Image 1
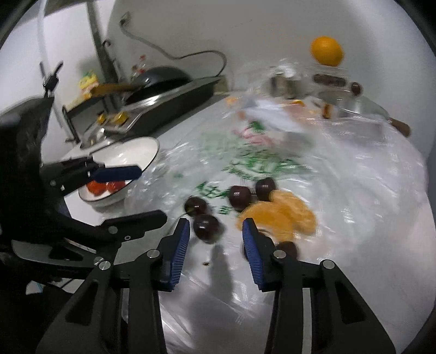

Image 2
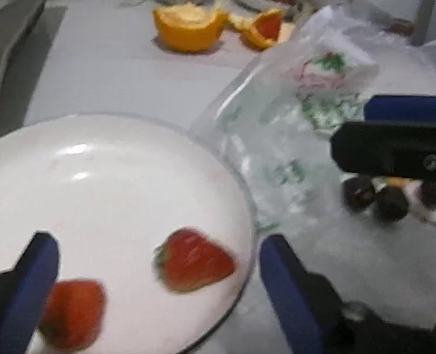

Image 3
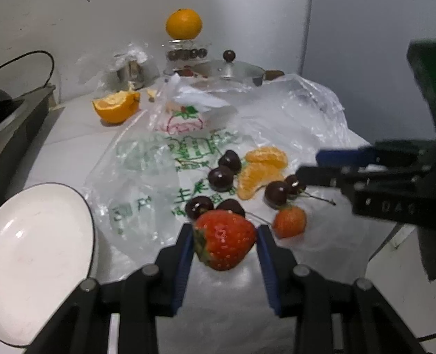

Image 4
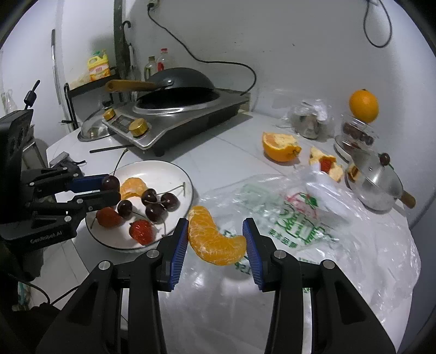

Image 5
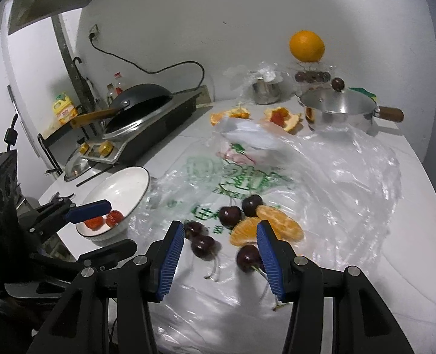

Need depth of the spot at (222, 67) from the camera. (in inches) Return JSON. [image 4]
{"estimate_in": 23.2}
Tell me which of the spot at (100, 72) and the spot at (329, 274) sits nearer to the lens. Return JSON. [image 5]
{"estimate": "spot at (329, 274)"}
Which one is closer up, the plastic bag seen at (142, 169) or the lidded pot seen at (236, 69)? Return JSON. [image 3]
{"estimate": "plastic bag"}
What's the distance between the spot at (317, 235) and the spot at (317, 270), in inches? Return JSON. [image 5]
{"estimate_in": 4.9}
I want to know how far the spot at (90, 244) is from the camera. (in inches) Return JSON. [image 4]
{"estimate_in": 7.6}
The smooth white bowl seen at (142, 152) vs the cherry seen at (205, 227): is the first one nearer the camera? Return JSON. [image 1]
{"estimate": false}
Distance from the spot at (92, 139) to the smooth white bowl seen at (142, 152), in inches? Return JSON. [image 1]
{"estimate_in": 18.9}
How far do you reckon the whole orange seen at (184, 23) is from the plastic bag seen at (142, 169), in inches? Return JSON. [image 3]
{"estimate_in": 16.0}
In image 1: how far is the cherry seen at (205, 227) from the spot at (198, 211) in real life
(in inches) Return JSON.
{"estimate_in": 1.0}
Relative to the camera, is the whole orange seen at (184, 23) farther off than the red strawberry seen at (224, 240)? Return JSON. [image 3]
{"estimate": true}
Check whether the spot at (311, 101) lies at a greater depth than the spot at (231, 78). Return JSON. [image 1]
{"estimate": false}
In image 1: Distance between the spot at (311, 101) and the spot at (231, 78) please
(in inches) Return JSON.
{"estimate_in": 13.5}
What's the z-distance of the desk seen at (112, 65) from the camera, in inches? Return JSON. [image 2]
{"estimate_in": 14.7}
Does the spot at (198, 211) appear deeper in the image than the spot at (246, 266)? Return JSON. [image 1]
{"estimate": true}
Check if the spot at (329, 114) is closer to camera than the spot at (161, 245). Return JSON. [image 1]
{"estimate": false}
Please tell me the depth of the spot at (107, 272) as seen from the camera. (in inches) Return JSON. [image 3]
{"estimate_in": 6.1}
